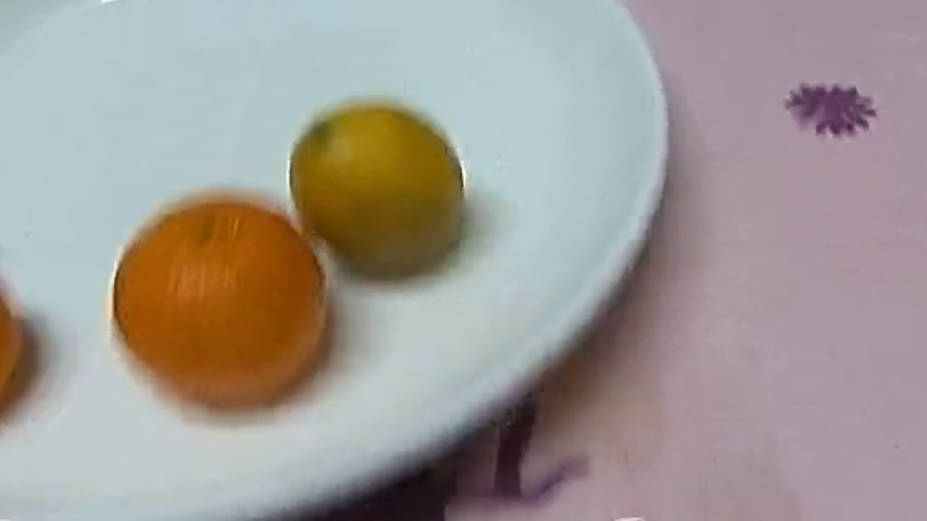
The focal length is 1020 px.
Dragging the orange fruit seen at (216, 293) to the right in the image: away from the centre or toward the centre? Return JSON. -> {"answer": "toward the centre"}
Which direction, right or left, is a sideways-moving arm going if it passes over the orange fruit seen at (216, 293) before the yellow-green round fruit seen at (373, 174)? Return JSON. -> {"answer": "right"}
